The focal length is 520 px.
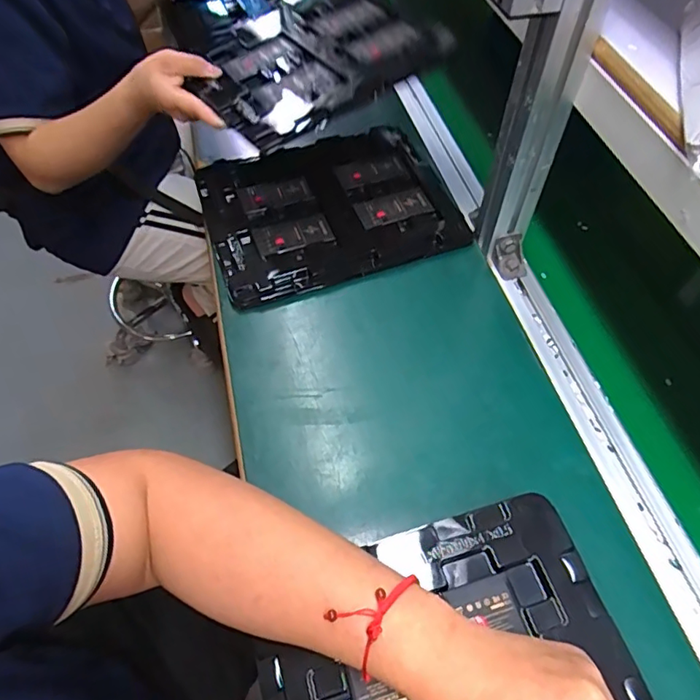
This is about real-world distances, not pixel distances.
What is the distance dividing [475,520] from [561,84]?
355 mm

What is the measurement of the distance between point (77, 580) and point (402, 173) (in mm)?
542

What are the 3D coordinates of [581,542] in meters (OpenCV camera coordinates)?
(0.190, 0.159, 0.430)

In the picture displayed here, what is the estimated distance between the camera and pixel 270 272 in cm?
55.3

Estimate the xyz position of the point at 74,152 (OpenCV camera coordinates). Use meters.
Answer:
(-0.361, -0.258, 0.684)

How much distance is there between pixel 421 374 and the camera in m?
0.505

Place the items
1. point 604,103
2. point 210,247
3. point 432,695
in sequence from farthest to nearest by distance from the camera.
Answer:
1. point 210,247
2. point 604,103
3. point 432,695

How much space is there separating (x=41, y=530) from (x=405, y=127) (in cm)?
62.4

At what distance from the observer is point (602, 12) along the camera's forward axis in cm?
39.1

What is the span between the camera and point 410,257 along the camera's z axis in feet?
1.913

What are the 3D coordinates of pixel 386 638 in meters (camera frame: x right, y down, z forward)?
(0.019, 0.152, 0.275)

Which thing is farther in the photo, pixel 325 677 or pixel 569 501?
pixel 569 501

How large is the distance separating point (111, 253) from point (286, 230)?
52.1 cm

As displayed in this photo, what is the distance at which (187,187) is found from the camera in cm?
99.0

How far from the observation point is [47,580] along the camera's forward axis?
256mm

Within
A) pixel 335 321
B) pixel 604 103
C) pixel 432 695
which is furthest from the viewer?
pixel 335 321

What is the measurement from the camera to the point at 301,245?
0.585 meters

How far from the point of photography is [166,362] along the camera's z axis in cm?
134.0

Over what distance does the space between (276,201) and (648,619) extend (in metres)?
0.541

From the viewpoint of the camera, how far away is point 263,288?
54.3 centimetres

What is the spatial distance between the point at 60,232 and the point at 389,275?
70.6 centimetres

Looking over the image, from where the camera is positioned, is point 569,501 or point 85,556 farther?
point 569,501

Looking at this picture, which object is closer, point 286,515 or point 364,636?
point 364,636
